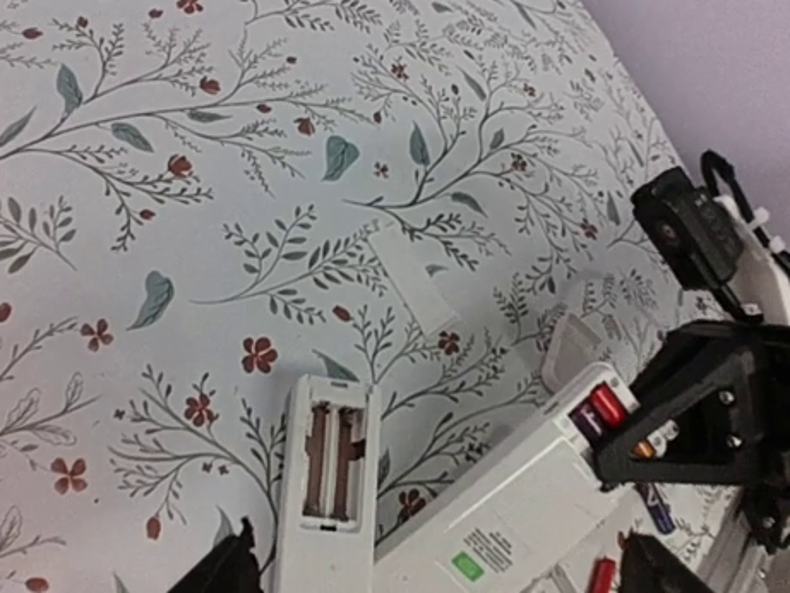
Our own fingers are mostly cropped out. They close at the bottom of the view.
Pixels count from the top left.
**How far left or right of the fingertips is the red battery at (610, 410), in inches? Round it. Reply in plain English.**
The left/right gap between the gripper fingers and the red battery at (610, 410) measures 3 inches right.

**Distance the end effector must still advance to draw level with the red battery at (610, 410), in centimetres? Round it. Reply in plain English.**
The axial distance from the jaws to the red battery at (610, 410) is 12 centimetres.

